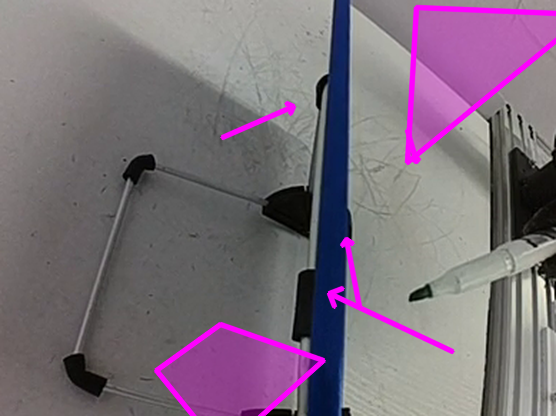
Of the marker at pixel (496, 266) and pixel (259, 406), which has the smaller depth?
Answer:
marker at pixel (496, 266)
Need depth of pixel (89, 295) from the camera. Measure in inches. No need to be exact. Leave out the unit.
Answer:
10
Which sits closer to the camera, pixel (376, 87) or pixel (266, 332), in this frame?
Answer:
pixel (266, 332)
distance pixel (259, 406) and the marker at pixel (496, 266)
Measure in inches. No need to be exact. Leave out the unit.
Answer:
8
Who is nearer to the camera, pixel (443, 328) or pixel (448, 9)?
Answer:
pixel (443, 328)
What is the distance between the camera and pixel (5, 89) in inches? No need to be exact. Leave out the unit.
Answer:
12
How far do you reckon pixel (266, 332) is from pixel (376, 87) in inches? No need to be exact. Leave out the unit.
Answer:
14
